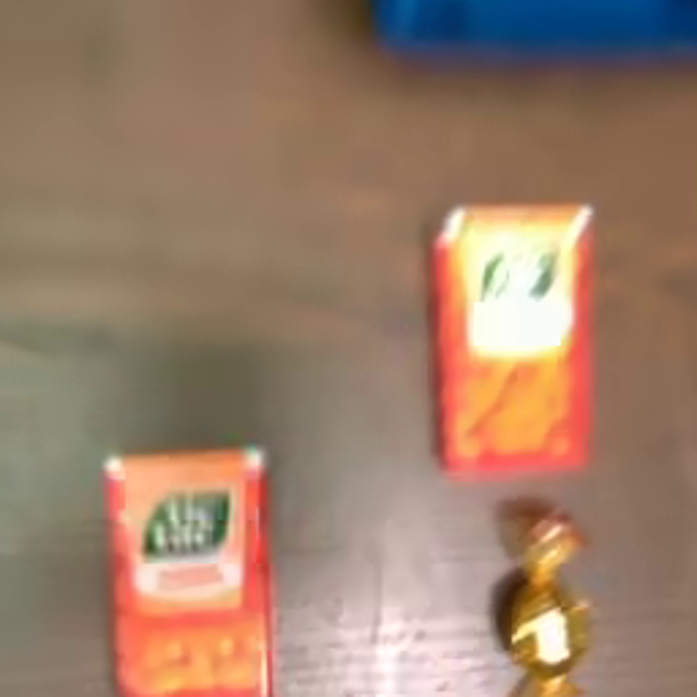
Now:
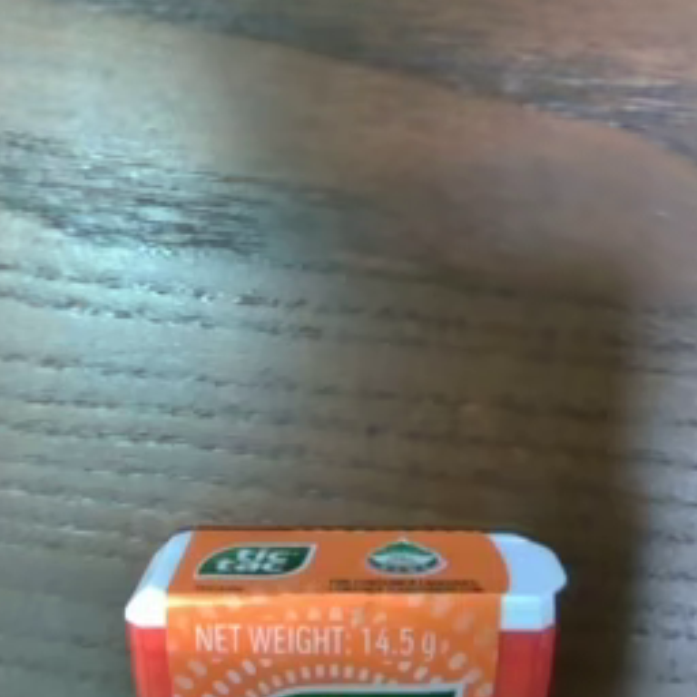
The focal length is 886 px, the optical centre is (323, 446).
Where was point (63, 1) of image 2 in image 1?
[50, 279]
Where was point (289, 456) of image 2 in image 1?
[151, 429]
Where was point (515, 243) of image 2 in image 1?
[221, 340]
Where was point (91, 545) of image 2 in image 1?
[76, 479]
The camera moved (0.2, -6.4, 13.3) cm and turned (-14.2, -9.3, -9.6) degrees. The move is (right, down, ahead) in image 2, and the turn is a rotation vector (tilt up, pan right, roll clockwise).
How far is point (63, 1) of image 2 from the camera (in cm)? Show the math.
In image 1: (50, 279)
Lens distortion: small
Without the rotation = (50, 279) rotated by (14.2, 9.3, 9.6) degrees = (236, 11)
Parallax in x = 236 − 63 = 173 px
Pixels from centre = 236 − 323 = -87 px
Depth = (focal length × move right − pixels from centre × move ahead) ÷ parallax = (886 × 0.2 − (-87) × 13.3) ÷ 173 = (177.2 − (-1157.1)) ÷ 173 = 1334.3 ÷ 173 = 7.7 cm
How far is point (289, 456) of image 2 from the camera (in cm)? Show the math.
In image 1: (151, 429)
Lens distortion: small
Without the rotation = (151, 429) rotated by (14.2, 9.3, 9.6) degrees = (317, 189)
Parallax in y = 189 − 456 = -267 px
Pixels from centre = 189 − 446 = -257 px
Depth = (focal length × move down − pixels from centre × move ahead) ÷ parallax = (886 × (-6.4) − (-257) × 13.3) ÷ (-267) = (-5670.4 − (-3418.1)) ÷ (-267) = -2252.3 ÷ (-267) = 8.4 cm
